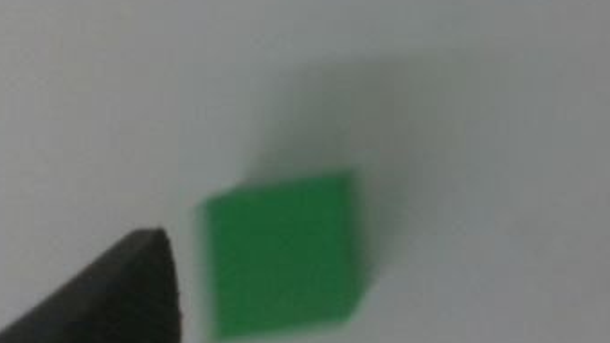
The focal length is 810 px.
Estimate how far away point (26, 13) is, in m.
0.352
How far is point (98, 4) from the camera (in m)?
0.350
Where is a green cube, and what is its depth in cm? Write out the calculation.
Pixel: (278, 225)
Opposite edges: (277, 183), (289, 328)
Apparent span = sqrt((289 - 277)^2 + (328 - 183)^2) = 145 px
Physical span ≈ 5.0 cm
Distance = focal length * physical span / apparent span = 810 * 5.0 / 145 = 27.9 cm
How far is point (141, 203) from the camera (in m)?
0.342
